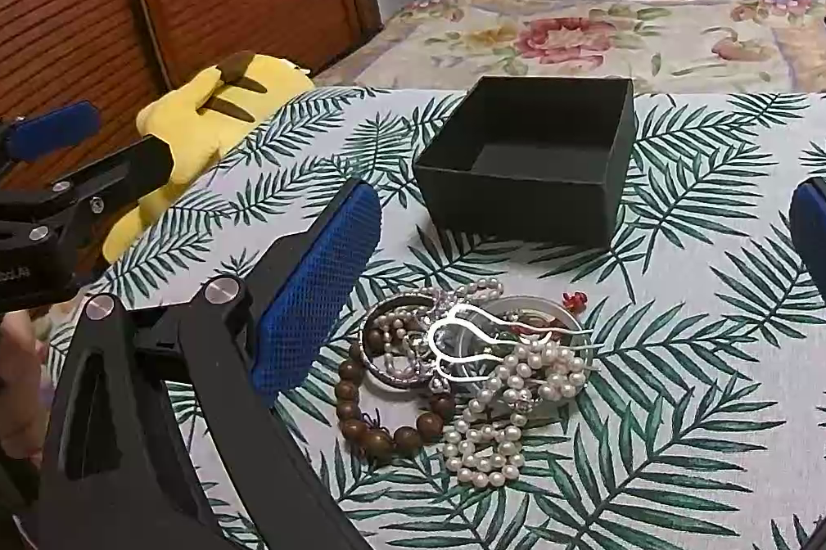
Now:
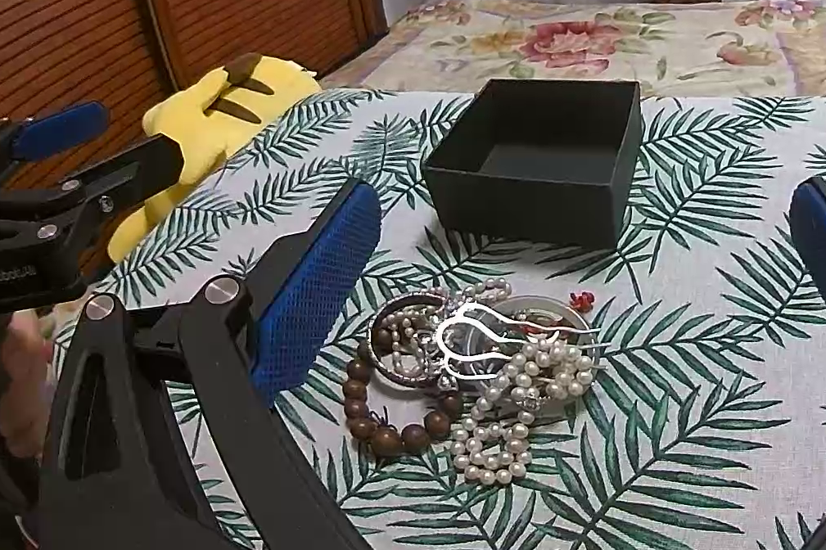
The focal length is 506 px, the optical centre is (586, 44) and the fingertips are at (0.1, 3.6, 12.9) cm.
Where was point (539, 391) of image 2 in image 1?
[531, 393]
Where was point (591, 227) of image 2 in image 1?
[584, 226]
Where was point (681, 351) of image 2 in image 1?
[675, 352]
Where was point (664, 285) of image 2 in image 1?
[657, 284]
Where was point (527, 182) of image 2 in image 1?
[519, 180]
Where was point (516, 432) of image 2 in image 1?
[509, 434]
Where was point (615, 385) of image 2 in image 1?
[608, 387]
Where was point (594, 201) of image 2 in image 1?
[587, 200]
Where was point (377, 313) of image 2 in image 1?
[369, 314]
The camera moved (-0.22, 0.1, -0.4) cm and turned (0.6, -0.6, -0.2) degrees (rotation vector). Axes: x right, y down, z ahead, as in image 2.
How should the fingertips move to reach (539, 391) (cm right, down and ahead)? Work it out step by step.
In image 1: (531, 393)
Lens distortion: too large to triangulate
Depth ≈ 20.0 cm
Right of the camera ≈ -2.3 cm
Down from the camera ≈ 16.7 cm
From the fingertips = (right, down, depth) - fingertips = (-2.3, 16.7, 20.0) - (0.1, 3.6, 12.9) = (-2.4, 13.1, 7.1) cm
Would the fingertips close on that exact spot? no
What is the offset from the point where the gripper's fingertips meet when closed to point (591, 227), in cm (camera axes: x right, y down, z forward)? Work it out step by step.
In image 1: (584, 226)
Lens distortion: small
With the camera's turn undone = (584, 226) rotated by (-0.6, 0.6, 0.2) degrees = (589, 232)
Parallax in y = 232 - 227 = 5 px, too small to triangulate
Depth ≈ 29.7 cm
Right of the camera ≈ 0.3 cm
Down from the camera ≈ 11.3 cm
From the fingertips = (right, down, depth) - fingertips = (0.3, 11.3, 29.7) - (0.1, 3.6, 12.9) = (0.2, 7.7, 16.8) cm
Would the fingertips close on that exact spot? no
